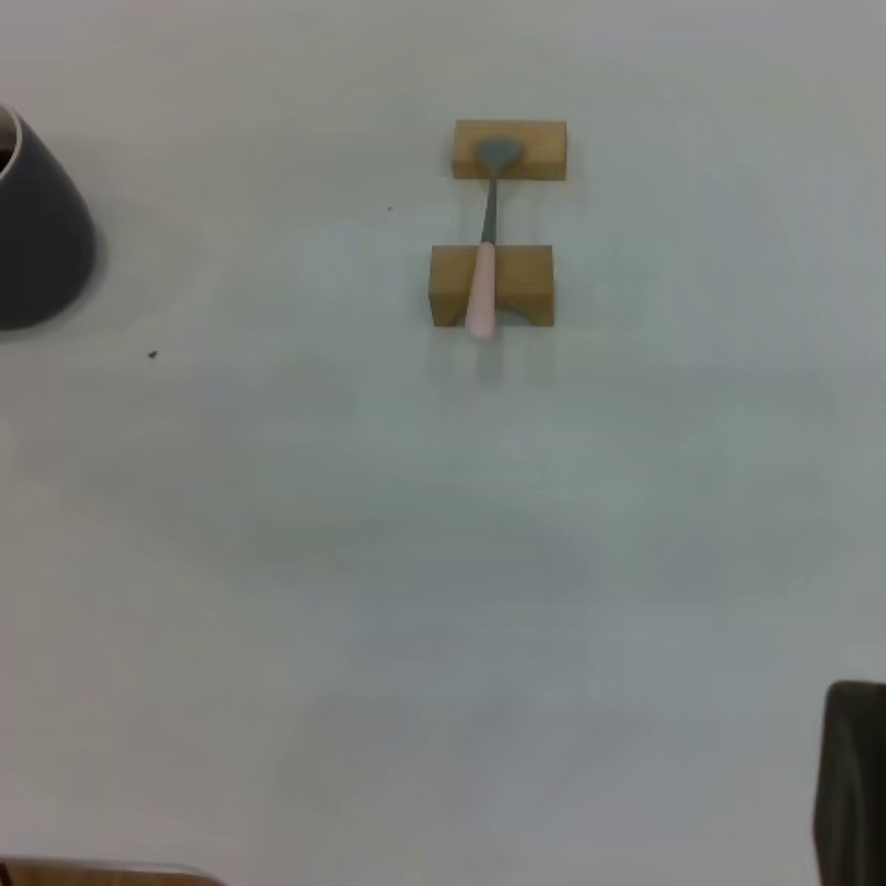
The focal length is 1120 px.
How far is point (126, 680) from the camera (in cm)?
48.3
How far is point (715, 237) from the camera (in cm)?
59.1
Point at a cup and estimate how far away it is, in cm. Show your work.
Location: (21, 239)
Edges: (20, 117), (20, 327)
Apparent size = 327 - 117 = 210 px
Actual size ≈ 10.7 cm
Depth = focal length * actual size / apparent size = 1120 * 10.7 / 210 = 57.1 cm
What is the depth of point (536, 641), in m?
0.484
